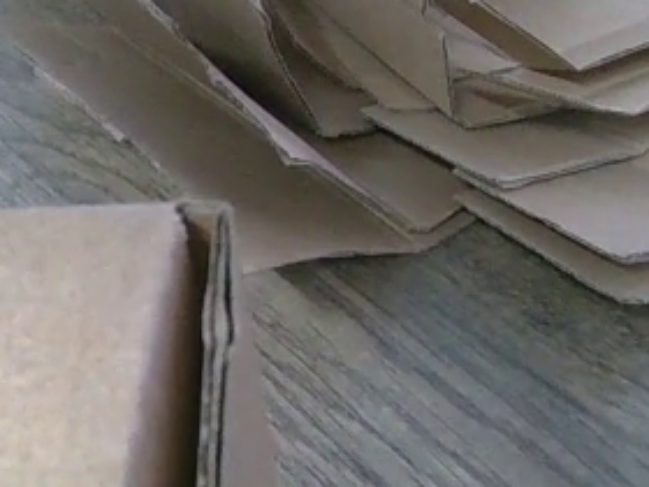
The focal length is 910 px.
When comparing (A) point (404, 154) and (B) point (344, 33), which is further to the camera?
(B) point (344, 33)

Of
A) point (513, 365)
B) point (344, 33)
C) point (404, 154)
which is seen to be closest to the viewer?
point (513, 365)

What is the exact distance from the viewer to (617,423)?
0.707 ft

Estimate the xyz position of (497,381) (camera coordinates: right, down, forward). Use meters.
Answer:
(0.041, 0.034, 0.226)

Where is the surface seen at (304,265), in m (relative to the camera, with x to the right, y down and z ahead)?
(-0.006, 0.006, 0.259)

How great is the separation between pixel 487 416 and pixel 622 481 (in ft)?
0.10

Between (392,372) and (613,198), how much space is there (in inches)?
2.91

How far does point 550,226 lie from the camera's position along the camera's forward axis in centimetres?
23.7

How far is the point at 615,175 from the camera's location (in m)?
0.26

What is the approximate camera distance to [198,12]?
25.5 cm

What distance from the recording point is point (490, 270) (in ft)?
0.83

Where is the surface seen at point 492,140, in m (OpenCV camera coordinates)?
(0.046, -0.029, 0.260)

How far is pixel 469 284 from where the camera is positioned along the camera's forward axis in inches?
9.83

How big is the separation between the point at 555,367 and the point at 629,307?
0.03 m

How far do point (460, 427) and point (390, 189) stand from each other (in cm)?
7.9

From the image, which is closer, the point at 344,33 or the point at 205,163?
the point at 205,163

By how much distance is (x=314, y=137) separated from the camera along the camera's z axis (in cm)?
27.8

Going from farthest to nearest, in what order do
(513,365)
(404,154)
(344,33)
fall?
(344,33)
(404,154)
(513,365)

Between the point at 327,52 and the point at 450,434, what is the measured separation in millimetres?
140

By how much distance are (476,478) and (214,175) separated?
0.335ft

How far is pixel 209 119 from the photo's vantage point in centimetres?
27.2

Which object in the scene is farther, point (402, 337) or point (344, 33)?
point (344, 33)

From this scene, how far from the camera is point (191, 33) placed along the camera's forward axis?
0.27 meters
